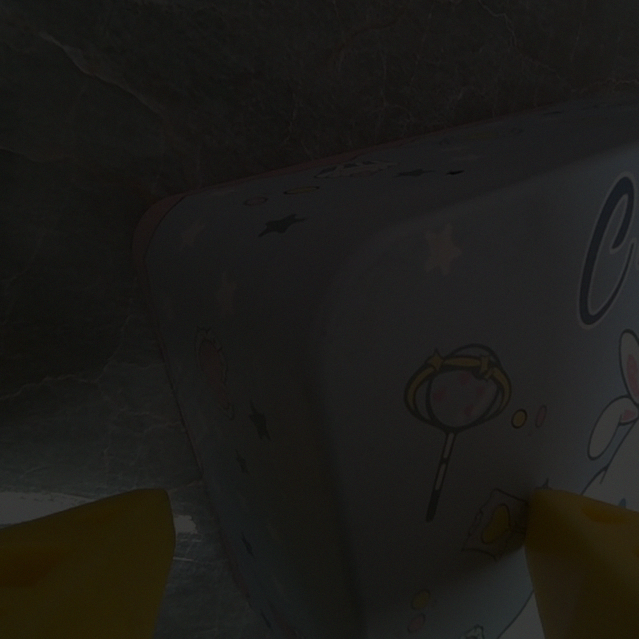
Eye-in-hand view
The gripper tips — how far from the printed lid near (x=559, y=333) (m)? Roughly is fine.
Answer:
0.05 m.
